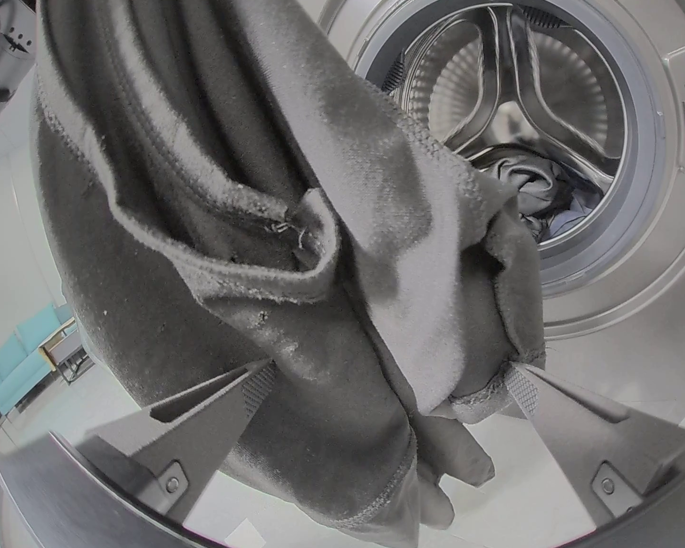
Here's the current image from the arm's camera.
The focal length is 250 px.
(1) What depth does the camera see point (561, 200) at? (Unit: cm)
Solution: I'd say 25.6 cm.
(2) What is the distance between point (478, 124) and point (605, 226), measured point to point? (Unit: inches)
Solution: Looks like 13.0 in.
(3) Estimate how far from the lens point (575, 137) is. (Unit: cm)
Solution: Looks like 26.9 cm.
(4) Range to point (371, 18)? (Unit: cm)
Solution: Close to 17.0 cm.
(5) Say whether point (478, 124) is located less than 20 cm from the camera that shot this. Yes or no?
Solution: no
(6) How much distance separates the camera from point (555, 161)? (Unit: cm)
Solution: Close to 31.7 cm.
